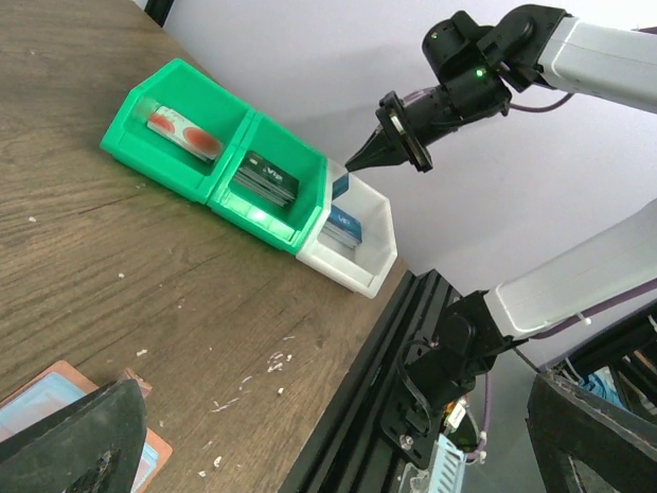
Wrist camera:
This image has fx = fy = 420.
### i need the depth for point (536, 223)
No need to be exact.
From the lens, point (536, 223) is about 69 cm away.

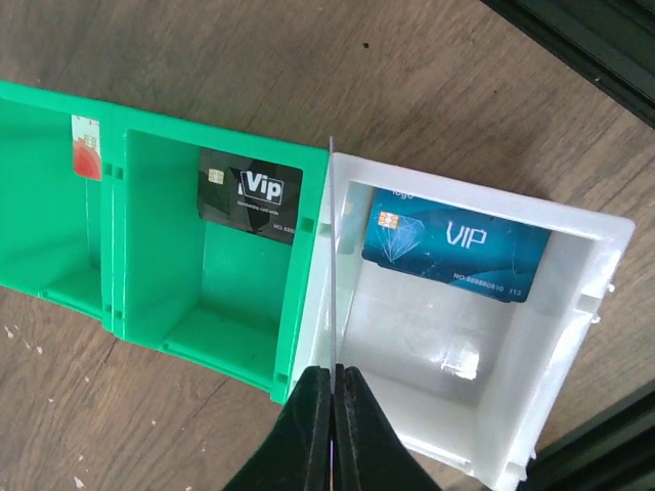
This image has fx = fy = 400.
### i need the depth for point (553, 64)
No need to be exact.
From the lens, point (553, 64) is about 20 cm away.

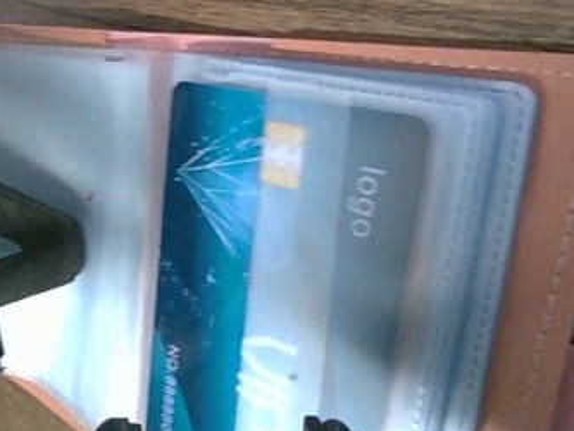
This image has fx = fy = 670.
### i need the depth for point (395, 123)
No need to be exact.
From the lens, point (395, 123) is about 11 cm away.

